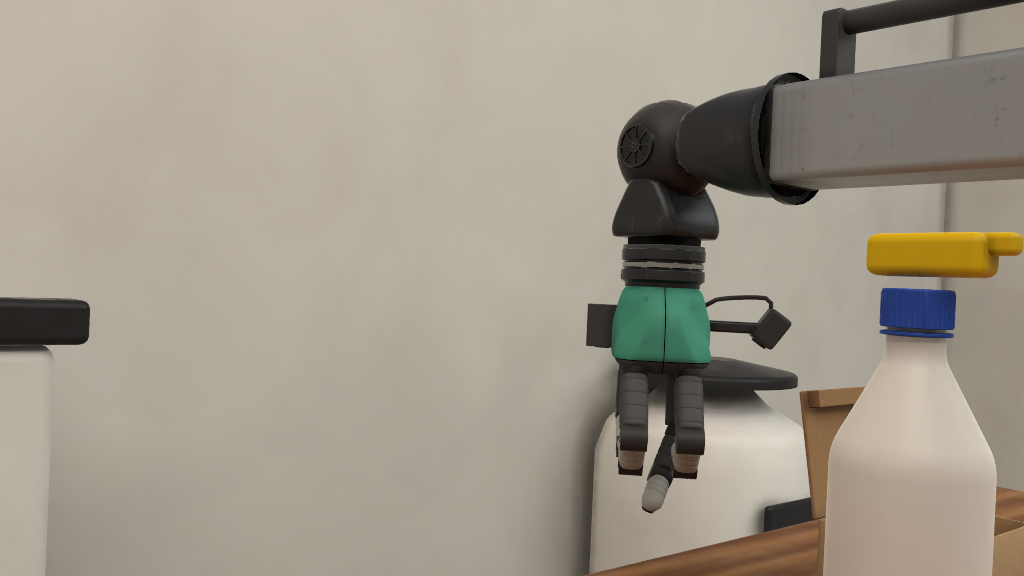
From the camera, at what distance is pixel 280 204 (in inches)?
50.87

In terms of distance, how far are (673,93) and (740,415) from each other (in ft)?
2.178

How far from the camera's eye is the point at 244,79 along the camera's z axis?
1.252m

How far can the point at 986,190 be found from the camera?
2498 mm

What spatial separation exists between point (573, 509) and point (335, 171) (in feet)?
2.522

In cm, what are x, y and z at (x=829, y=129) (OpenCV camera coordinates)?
(18.5, -9.2, 53.0)

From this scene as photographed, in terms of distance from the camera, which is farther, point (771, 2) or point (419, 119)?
point (771, 2)

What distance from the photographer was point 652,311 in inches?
24.38

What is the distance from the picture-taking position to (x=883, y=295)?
0.427 m

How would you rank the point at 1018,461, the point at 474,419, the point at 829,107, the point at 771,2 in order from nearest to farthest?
the point at 829,107, the point at 474,419, the point at 771,2, the point at 1018,461

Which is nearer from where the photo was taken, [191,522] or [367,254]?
[191,522]

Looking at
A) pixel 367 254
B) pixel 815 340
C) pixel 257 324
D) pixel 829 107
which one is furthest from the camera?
pixel 815 340

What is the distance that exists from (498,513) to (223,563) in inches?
19.19

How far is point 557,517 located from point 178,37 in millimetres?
1020

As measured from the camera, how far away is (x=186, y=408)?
47.87 inches

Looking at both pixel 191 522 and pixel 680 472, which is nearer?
pixel 680 472

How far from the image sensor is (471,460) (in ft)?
5.008

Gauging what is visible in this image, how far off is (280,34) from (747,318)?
118.8cm

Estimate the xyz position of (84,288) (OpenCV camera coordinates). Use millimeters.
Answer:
(-530, 1, 1129)

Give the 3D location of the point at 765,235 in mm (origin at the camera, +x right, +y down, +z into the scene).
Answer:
(567, -117, 2038)

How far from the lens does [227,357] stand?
1.250 metres

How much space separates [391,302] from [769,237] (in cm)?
100.2

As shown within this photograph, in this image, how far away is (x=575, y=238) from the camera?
1.663m
